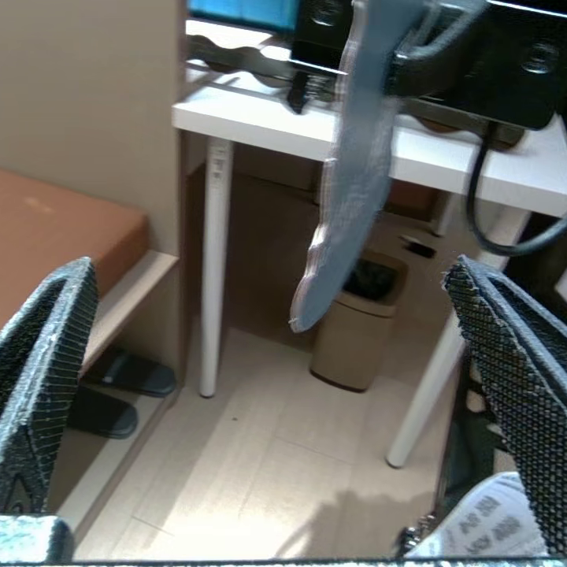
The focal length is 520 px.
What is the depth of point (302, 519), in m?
1.04
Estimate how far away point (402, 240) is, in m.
1.84
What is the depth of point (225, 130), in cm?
78.8
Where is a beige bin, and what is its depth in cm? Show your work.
Position in the image: (356, 346)
Opposite edges: (337, 386), (382, 254)
Size in pixels = √((382 - 337)² + (386 - 254)²) = 139 px
Actual size ≈ 34.8 cm
Distance = focal length · actual size / size in pixels = 520 · 34.8 / 139 = 130.2 cm
